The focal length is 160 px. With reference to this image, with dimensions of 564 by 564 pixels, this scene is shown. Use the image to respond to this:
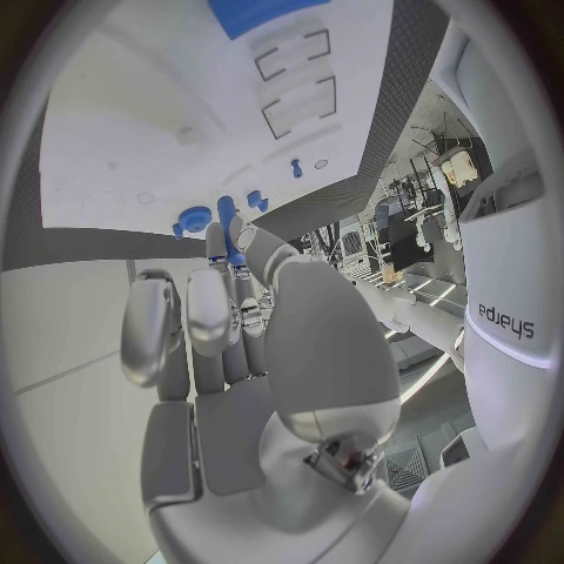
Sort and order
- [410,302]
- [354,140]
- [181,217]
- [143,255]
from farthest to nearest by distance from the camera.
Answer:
[410,302], [143,255], [181,217], [354,140]

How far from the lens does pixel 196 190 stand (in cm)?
20.0

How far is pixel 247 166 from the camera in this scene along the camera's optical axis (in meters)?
0.192

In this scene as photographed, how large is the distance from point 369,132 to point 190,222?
31.4 cm

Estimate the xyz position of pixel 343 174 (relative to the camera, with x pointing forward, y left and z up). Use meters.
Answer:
(0.282, -0.138, 0.177)

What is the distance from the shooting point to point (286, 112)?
0.369 feet

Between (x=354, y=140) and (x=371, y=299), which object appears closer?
(x=354, y=140)

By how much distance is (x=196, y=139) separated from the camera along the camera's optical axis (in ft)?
0.399

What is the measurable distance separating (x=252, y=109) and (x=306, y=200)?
0.886ft

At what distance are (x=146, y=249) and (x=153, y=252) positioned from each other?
28 mm

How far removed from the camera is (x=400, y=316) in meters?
0.386

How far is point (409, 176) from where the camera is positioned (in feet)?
5.680

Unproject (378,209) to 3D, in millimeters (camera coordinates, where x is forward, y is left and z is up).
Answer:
(1710, -1315, 740)

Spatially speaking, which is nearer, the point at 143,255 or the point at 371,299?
the point at 143,255

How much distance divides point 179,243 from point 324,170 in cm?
35.3

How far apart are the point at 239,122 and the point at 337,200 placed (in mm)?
369

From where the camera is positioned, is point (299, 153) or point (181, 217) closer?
point (299, 153)

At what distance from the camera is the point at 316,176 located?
26.5 centimetres

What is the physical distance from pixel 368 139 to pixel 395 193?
8.003 feet

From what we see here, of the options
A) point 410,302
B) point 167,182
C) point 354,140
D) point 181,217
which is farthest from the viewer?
point 410,302

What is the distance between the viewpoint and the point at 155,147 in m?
0.102

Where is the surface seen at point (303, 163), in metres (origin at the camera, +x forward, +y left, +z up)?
(0.216, -0.041, 0.145)

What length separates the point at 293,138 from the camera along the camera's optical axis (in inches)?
6.38
